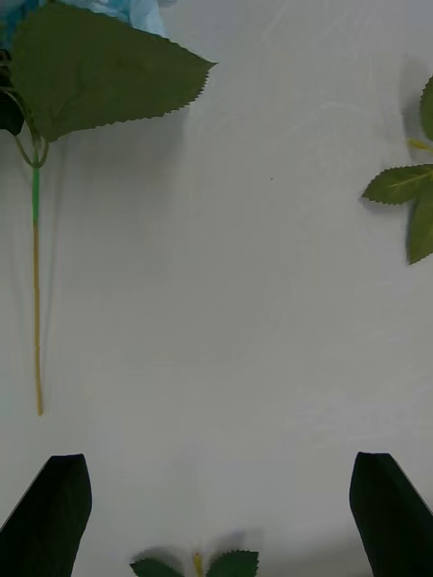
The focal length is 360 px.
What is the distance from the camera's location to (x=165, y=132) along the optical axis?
0.752ft

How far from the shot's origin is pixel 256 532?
0.248m

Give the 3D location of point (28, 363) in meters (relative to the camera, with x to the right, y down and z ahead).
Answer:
(-0.125, 0.051, 0.241)

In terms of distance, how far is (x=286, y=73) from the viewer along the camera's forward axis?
0.226m

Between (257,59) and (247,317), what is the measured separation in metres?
0.168

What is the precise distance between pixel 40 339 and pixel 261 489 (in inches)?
7.25

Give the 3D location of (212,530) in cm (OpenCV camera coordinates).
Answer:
(0.0, 17.1, 24.8)

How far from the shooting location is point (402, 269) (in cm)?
23.4

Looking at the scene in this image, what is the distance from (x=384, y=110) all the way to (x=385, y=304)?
12.6cm

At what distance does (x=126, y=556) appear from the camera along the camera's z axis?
250 mm

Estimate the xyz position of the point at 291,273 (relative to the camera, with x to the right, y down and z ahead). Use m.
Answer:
(0.053, -0.011, 0.235)

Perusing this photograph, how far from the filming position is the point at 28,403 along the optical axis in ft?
0.796

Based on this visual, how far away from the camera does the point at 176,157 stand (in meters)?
0.230

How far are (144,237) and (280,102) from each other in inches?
4.88

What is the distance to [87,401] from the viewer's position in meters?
0.242

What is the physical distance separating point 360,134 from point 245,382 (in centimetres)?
18.0

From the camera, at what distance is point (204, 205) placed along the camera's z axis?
232 millimetres

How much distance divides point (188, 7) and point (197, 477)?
0.312 m
